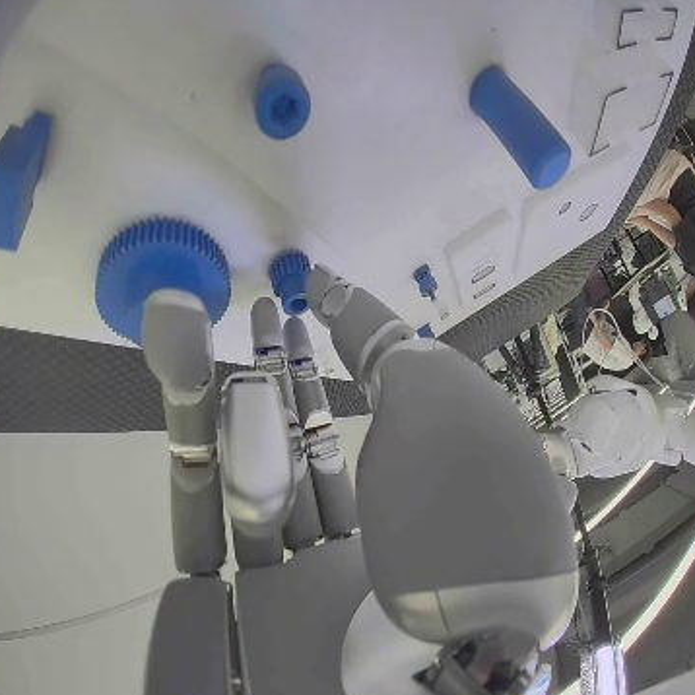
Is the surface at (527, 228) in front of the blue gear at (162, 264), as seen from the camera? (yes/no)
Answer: no
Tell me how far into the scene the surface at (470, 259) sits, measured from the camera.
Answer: approximately 19.0cm
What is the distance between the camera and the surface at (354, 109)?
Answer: approximately 7.3cm
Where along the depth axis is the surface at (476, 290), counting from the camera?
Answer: approximately 24.3cm
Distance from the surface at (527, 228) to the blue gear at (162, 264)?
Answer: approximately 24.4cm
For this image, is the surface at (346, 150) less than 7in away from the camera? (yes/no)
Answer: yes
